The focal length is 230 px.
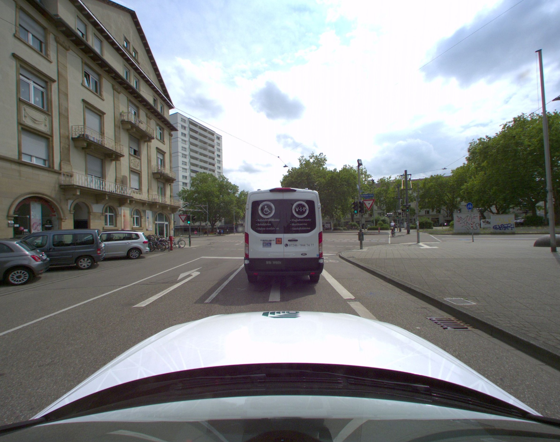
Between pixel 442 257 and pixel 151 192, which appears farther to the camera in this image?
pixel 151 192

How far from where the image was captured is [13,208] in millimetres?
12300

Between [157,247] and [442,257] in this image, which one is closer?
[442,257]

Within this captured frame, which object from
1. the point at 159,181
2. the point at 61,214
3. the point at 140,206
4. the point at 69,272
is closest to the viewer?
the point at 69,272

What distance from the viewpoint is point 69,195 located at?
15368mm

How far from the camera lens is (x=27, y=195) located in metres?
13.0

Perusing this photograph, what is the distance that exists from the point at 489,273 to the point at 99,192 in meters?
22.7

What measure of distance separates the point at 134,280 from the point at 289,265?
17.8ft

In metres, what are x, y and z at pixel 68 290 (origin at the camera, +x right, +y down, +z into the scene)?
(-6.20, 2.00, 6.54)

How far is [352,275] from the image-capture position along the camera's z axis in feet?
23.4

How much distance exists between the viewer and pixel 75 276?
8.75 metres

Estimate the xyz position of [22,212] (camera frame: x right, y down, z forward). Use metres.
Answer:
(-18.02, -0.55, 15.68)

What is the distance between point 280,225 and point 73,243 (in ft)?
32.7

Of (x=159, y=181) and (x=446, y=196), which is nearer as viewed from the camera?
(x=159, y=181)

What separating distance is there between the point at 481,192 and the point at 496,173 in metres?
4.10

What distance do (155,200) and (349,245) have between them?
73.8 feet

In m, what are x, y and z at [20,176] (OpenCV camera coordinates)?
(-14.66, -2.47, 12.72)

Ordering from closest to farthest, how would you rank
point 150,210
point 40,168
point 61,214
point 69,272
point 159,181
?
point 69,272
point 40,168
point 61,214
point 150,210
point 159,181

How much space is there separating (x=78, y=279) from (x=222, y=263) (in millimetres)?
5219

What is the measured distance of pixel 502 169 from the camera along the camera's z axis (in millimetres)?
41236

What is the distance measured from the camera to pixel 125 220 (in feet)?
69.7

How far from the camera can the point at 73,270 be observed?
9696 millimetres

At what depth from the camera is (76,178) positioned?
50.0 ft
